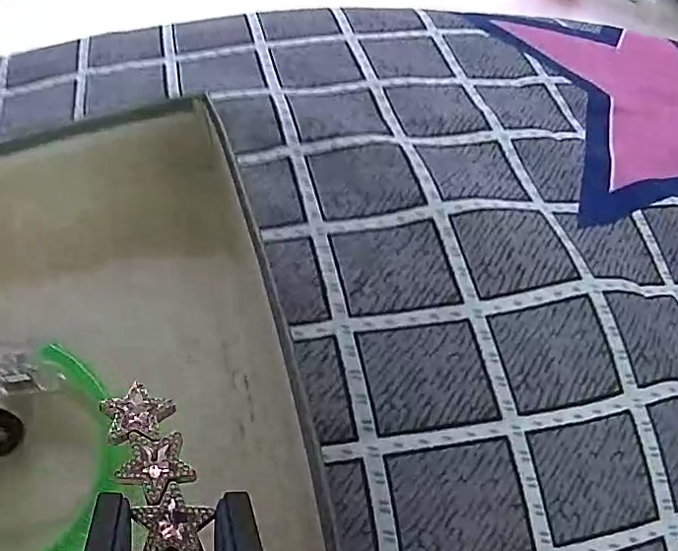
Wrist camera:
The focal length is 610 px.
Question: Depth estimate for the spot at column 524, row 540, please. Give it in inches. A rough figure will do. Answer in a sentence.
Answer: The range from the camera to the spot at column 524, row 540 is 6 in.

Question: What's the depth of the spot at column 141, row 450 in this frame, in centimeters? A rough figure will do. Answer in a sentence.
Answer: The camera is separated from the spot at column 141, row 450 by 12 cm.

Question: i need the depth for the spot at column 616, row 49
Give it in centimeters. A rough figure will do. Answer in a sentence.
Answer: In this image, the depth of the spot at column 616, row 49 is roughly 30 cm.

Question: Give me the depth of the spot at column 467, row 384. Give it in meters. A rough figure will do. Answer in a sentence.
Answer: The depth of the spot at column 467, row 384 is 0.17 m.

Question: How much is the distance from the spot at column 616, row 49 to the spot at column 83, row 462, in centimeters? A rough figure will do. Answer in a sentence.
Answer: A straight line from the spot at column 616, row 49 to the spot at column 83, row 462 would be 33 cm long.

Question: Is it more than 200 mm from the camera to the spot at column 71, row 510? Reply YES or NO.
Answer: NO

